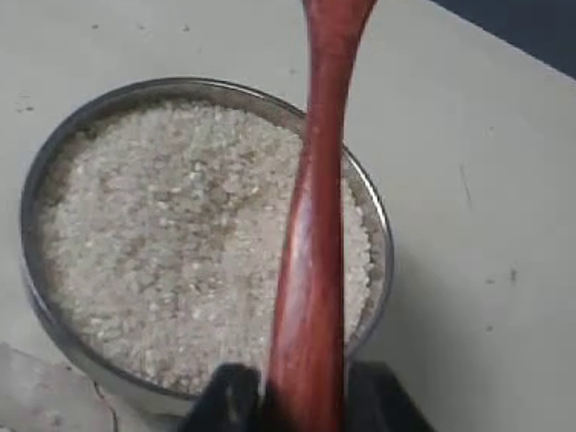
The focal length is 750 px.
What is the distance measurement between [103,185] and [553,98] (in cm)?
32.5

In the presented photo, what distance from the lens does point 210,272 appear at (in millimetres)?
283

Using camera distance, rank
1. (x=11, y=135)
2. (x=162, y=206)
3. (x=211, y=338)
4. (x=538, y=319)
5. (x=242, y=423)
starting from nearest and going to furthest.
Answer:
(x=242, y=423), (x=211, y=338), (x=162, y=206), (x=11, y=135), (x=538, y=319)

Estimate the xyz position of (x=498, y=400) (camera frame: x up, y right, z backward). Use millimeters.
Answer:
(-86, 98, -349)

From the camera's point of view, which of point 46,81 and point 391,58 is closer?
point 46,81

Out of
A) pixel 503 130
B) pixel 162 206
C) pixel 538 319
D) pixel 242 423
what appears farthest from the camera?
pixel 503 130

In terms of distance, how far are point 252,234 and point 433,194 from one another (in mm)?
139

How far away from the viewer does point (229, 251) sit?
29.7 cm

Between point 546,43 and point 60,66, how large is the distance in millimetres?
318

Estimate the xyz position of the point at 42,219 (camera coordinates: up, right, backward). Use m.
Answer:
(-0.001, -0.084, -0.260)

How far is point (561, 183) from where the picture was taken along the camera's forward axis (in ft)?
1.452

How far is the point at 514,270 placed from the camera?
395 millimetres

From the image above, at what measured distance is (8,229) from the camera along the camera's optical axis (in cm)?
32.0

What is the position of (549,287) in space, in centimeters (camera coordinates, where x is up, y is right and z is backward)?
(-3.8, 13.8, -39.6)

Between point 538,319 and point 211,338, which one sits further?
point 538,319

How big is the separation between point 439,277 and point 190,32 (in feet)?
0.621

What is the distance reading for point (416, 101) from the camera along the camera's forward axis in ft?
1.455

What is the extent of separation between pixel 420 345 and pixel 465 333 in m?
0.027

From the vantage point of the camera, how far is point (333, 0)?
0.443ft

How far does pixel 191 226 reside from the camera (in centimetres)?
28.9

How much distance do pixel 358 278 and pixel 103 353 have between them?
0.334 feet

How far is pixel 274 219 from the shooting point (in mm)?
309

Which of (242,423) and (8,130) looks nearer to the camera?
(242,423)
